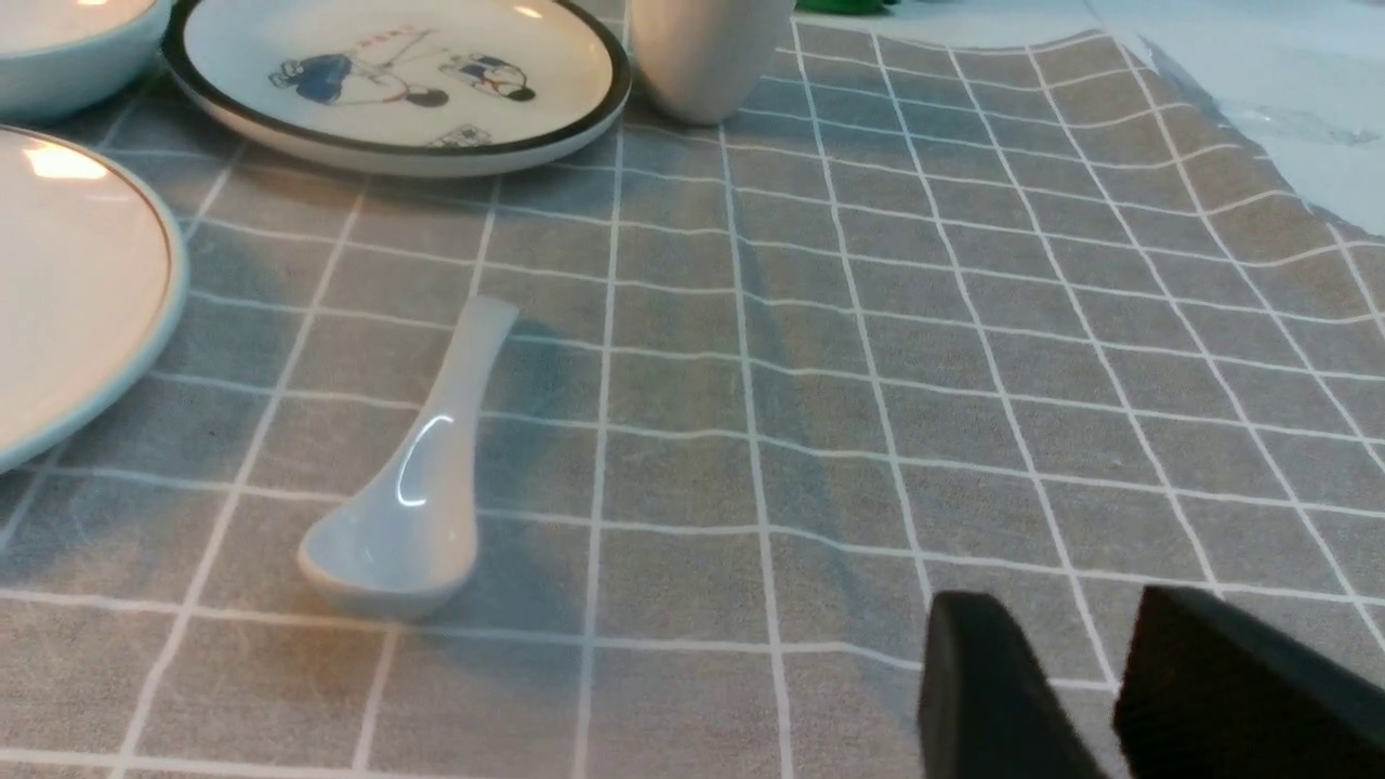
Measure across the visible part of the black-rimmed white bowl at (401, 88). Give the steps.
Physical size ≈ 17.4 cm
Edge pixels: (183, 89), (629, 89)
Size in pixels = 629 - 183 = 446 px
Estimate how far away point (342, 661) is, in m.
0.238
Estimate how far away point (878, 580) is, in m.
0.287
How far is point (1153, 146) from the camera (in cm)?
52.9
